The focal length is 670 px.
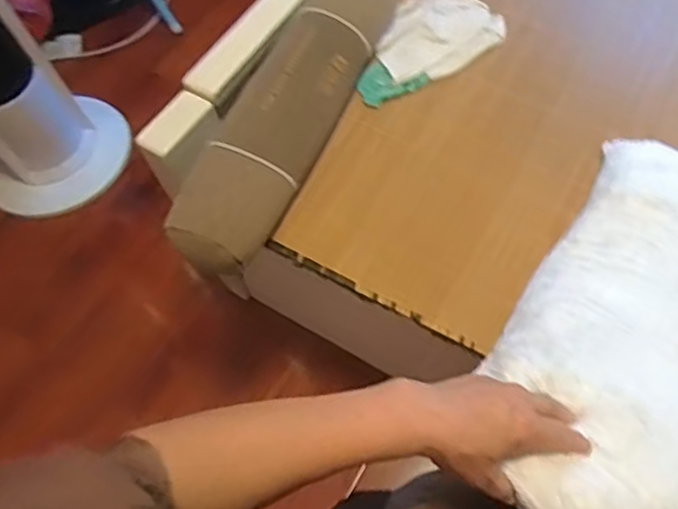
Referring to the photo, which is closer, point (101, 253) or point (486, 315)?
point (486, 315)

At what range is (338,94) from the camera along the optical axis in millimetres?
901

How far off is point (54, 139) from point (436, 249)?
2.963 feet

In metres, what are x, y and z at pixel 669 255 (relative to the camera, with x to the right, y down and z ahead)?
(0.362, 0.002, 0.691)

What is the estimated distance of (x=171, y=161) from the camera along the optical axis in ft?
2.802

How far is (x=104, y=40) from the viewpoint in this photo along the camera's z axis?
1593 mm

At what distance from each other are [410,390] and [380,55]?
588mm

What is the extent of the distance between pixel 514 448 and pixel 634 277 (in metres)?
0.284

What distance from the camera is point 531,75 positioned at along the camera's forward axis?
3.035 ft

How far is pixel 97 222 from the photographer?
1.412 metres

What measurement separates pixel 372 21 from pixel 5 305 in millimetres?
842

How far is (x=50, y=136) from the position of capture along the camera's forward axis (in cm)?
137.8

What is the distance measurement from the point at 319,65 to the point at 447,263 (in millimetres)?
311

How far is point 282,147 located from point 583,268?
1.319 ft

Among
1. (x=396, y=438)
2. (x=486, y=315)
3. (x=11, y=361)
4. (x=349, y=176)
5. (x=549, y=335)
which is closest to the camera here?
(x=396, y=438)

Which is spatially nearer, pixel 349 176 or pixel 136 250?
pixel 349 176

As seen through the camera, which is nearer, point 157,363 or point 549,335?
point 549,335

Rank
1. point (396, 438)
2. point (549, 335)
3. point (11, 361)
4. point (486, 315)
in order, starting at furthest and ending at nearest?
point (11, 361) → point (486, 315) → point (549, 335) → point (396, 438)

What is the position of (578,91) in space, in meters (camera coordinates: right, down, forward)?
(0.345, -0.234, 0.909)

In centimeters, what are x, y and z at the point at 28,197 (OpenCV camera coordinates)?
(-61.6, -12.2, 145.3)

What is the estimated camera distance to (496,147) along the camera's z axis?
0.886 meters

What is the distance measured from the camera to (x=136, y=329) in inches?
52.84

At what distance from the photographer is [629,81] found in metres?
0.909
